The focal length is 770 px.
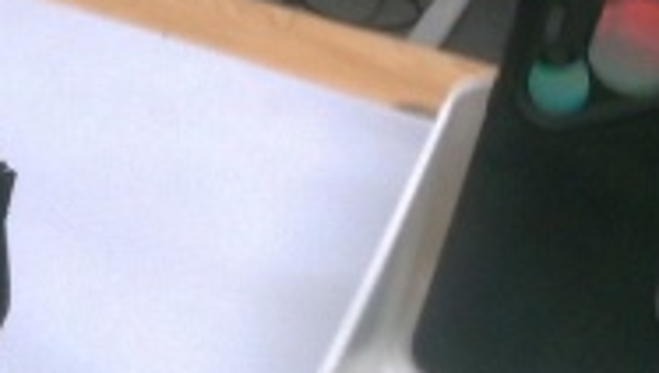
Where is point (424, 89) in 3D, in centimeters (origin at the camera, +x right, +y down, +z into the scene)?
(5.5, -5.7, 45.4)

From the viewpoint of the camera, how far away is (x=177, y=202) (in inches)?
13.23

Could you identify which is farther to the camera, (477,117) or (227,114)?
(227,114)

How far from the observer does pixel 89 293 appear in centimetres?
29.4

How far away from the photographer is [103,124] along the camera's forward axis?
0.369 m

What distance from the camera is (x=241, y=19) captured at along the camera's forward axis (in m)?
0.491

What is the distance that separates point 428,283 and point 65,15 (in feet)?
0.925

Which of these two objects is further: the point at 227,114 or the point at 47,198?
the point at 227,114

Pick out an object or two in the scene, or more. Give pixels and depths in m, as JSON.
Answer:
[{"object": "phone", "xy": [621, 181], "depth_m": 0.242}, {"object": "bin", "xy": [340, 371], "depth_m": 0.186}]

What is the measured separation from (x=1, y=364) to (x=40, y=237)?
6.2 centimetres

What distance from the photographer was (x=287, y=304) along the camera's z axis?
0.993 ft

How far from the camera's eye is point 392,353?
0.926ft

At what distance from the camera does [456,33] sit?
1.667 metres

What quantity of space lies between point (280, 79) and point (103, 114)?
0.318 ft

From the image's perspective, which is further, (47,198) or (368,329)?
(47,198)

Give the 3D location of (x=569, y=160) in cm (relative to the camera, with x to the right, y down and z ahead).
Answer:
(7.3, -0.9, 24.5)

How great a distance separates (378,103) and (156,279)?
162mm

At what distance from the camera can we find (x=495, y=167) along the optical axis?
25.2 cm
